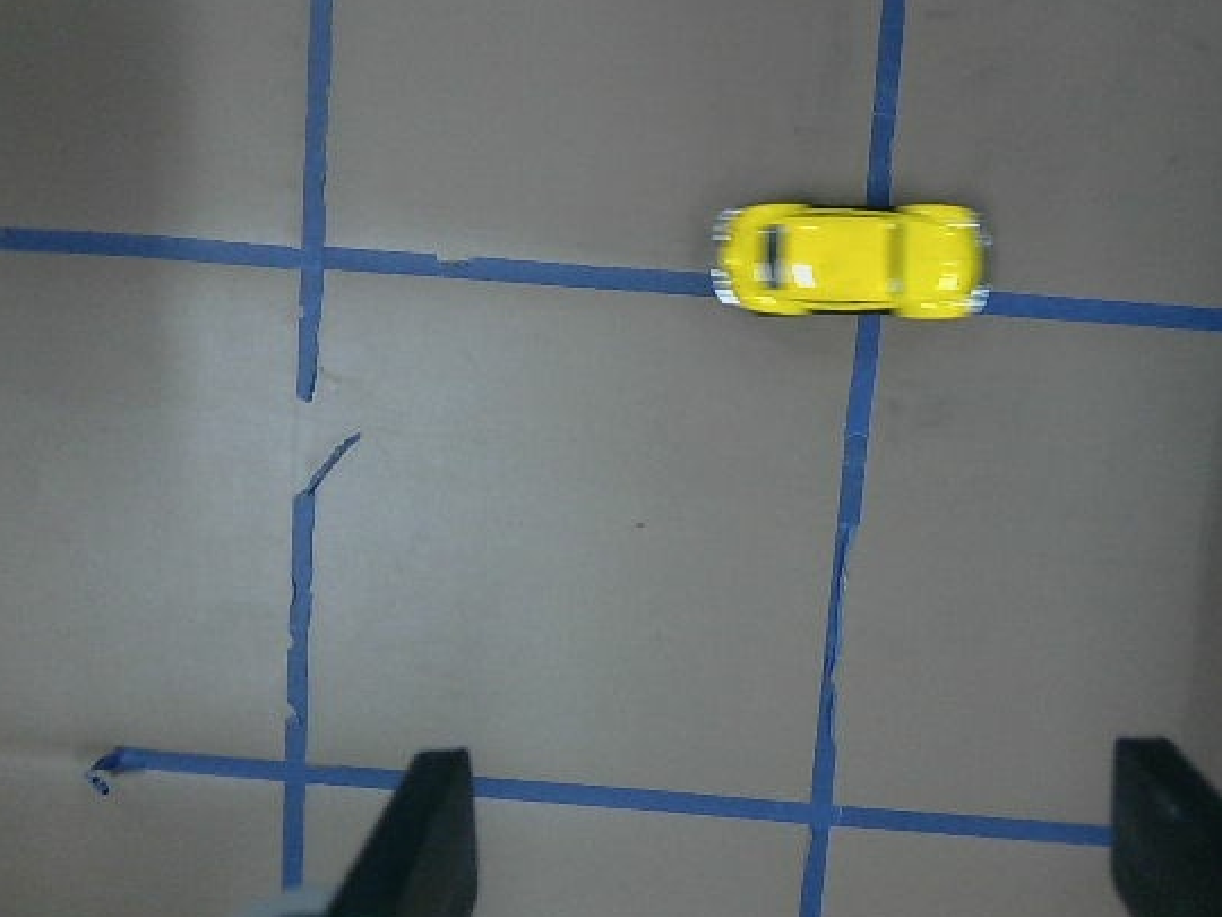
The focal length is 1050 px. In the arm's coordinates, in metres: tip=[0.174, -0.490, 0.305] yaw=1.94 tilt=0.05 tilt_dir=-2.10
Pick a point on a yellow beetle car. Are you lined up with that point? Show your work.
Yellow beetle car: at (790, 256)
Going straight down, the gripper lands at: (760, 479)
Gap right in the picture ≈ 0.014 m
Gap up in the picture ≈ 0.097 m
Picture right, in the arm's axes = (cos(yaw), sin(yaw)) = (cos(1.94), sin(1.94)) = (-0.361, 0.933)
Picture up, in the arm's axes = (-sin(yaw), cos(yaw)) = (-0.933, -0.361)
Move = gap right × picture right + gap up × picture up = 0.014 × (-0.361, 0.933) + 0.097 × (-0.933, -0.361) = (-0.096, -0.022) m
Target = tip + move = (0.174, -0.490) + (-0.096, -0.022) = (0.078, -0.512) m
Distance to move = √((-0.096)² + (-0.022)²) = 0.098 m
Lined up (within 0.02 m)? 0.098 ≥ 0.02, so no
